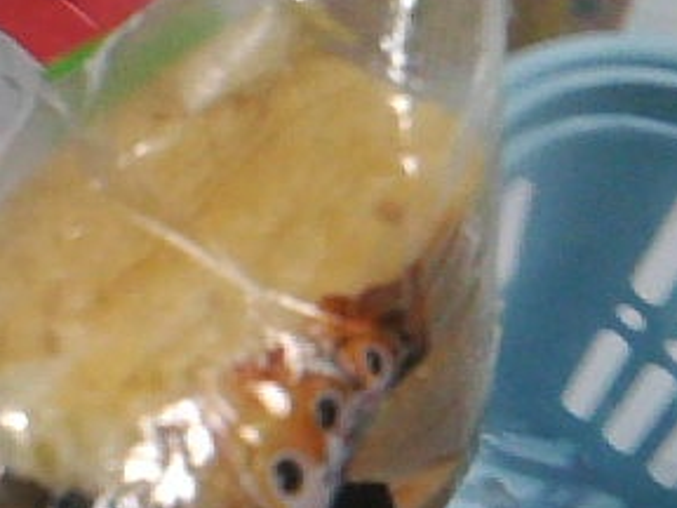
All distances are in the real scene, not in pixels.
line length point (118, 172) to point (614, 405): 13.3 inches.
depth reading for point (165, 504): 3.2 inches.
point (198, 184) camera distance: 3.9 inches.
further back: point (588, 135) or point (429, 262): Point (588, 135).
